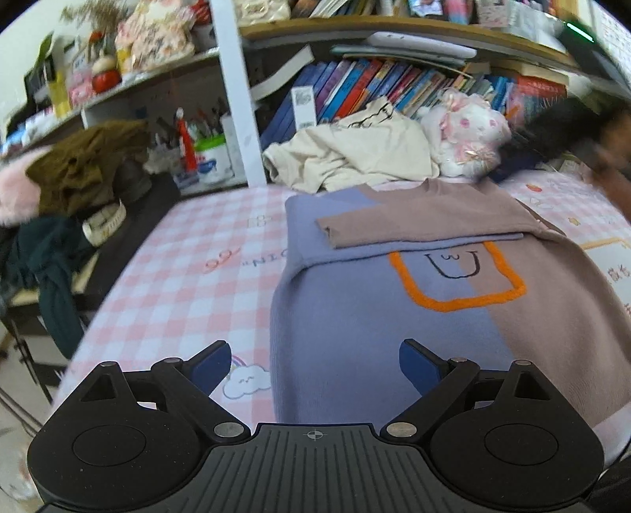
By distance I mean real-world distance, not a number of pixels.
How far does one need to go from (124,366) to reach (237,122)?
45.8 cm

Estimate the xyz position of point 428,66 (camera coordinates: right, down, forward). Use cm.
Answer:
(24.6, -45.0, 49.7)

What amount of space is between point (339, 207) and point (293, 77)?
0.354m

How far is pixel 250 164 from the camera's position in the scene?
54.8 centimetres

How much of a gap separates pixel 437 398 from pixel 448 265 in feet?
0.847

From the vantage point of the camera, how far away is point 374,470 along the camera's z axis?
0.047 m

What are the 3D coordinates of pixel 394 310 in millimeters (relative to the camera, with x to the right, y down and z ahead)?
(71, 35, 260)

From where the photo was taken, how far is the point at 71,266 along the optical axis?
358 mm

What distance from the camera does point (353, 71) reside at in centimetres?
51.8

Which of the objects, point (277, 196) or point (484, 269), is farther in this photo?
point (277, 196)

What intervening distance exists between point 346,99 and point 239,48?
0.251 metres

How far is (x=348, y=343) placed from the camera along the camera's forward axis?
0.238 m

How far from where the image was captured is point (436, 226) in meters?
0.348

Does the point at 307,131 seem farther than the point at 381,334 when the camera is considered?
Yes

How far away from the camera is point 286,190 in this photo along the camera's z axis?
53.3cm

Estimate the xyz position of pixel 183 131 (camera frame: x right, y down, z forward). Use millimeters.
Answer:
(-275, -291, 517)

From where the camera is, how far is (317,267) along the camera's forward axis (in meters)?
0.322

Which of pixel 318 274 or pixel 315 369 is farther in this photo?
pixel 318 274

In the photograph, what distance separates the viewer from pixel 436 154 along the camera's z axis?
50.3 cm

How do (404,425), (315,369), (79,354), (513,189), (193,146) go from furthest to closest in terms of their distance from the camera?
1. (193,146)
2. (513,189)
3. (79,354)
4. (315,369)
5. (404,425)

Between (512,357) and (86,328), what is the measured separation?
1.799 ft

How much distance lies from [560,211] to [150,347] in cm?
65.1

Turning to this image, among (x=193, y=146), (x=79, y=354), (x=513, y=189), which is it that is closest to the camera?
(x=79, y=354)
